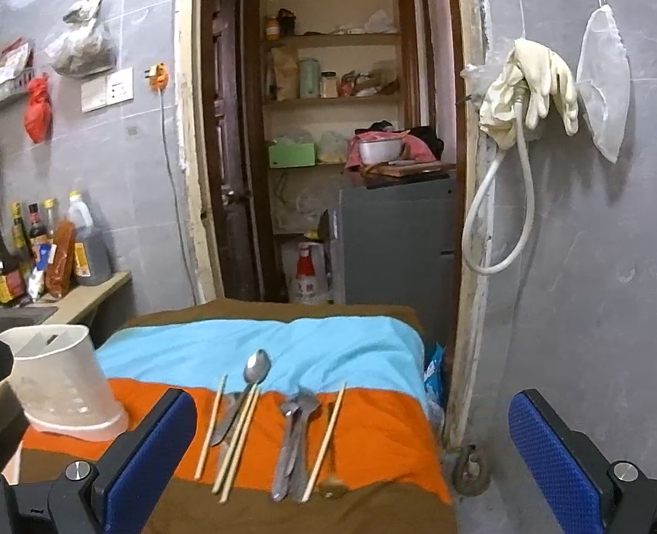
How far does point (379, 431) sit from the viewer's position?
1.235 feet

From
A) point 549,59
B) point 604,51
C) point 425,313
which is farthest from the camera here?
point 425,313

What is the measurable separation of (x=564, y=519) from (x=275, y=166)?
203.8 centimetres

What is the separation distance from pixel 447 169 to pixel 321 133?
1.037 metres

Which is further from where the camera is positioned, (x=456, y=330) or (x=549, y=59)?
(x=456, y=330)

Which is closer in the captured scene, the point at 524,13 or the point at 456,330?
the point at 524,13

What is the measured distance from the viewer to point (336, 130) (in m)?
2.090

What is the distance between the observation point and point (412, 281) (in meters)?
1.335

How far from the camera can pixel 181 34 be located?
742 millimetres

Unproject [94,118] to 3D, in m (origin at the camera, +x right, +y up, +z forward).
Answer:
(-0.632, 0.405, 0.796)

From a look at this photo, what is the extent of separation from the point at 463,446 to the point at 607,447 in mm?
725

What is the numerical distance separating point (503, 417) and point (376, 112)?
1760 mm

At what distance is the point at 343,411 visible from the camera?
410mm

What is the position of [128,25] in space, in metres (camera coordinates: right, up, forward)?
(-0.531, 0.635, 0.714)

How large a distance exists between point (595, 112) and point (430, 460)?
0.551 meters

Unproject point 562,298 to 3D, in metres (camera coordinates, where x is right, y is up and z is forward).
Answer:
(0.502, -0.063, 0.683)

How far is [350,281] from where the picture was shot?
132.1 centimetres

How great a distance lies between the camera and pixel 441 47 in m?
1.501

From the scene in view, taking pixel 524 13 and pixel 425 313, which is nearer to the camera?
pixel 524 13

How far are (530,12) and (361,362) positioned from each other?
0.880m

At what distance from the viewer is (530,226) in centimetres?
76.2

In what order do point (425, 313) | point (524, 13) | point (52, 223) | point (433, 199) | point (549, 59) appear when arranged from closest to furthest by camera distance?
point (549, 59) → point (524, 13) → point (52, 223) → point (433, 199) → point (425, 313)

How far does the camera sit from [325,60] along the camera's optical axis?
6.427 ft
